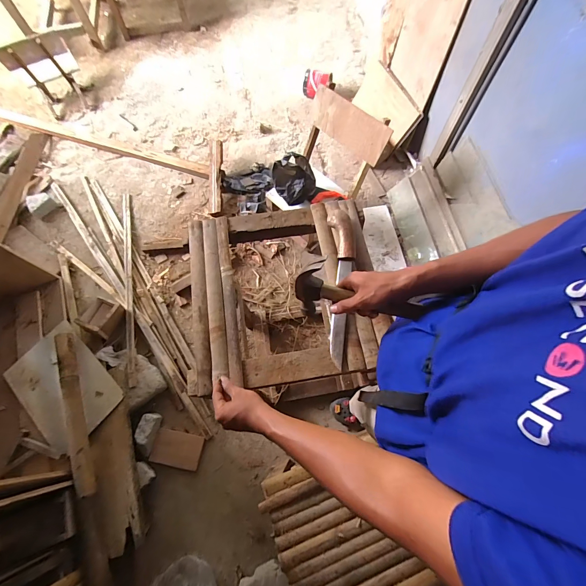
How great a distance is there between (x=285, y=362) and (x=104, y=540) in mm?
1089

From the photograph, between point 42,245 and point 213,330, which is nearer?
point 213,330

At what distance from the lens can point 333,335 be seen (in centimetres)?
65.3

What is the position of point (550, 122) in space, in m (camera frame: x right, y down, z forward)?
(0.772, -0.511, 0.939)

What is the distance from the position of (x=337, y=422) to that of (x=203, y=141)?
1.78 m

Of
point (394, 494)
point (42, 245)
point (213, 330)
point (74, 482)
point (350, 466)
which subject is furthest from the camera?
point (42, 245)

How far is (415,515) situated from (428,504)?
1.7 cm

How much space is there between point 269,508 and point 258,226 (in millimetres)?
761

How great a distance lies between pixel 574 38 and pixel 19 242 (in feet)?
7.69

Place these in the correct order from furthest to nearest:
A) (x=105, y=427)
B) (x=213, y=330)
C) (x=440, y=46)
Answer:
1. (x=440, y=46)
2. (x=105, y=427)
3. (x=213, y=330)

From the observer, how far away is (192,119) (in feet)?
6.84

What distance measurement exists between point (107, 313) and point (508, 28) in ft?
6.11

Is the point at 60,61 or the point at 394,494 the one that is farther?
the point at 60,61

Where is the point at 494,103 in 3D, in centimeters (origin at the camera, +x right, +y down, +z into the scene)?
(75.6, -71.2, 118.0)

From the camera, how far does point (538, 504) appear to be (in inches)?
7.49

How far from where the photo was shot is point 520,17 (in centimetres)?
100.6

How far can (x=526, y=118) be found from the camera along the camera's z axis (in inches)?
40.38

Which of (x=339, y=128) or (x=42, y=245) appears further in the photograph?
(x=42, y=245)

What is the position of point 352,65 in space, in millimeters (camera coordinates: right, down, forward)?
(420, -1598, 2205)

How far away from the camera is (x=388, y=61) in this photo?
1.72 metres

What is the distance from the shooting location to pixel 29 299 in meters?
1.47

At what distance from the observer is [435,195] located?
58.30 inches

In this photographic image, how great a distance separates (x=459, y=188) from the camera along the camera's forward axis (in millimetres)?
1385
